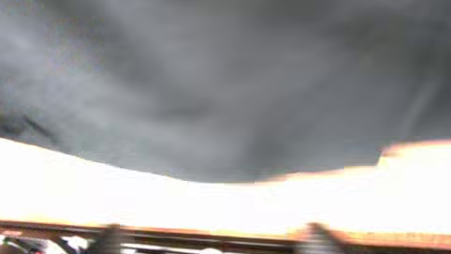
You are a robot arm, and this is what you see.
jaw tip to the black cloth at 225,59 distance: 124 mm
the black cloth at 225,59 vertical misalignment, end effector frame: 28 mm up
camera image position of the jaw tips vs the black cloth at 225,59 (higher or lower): lower
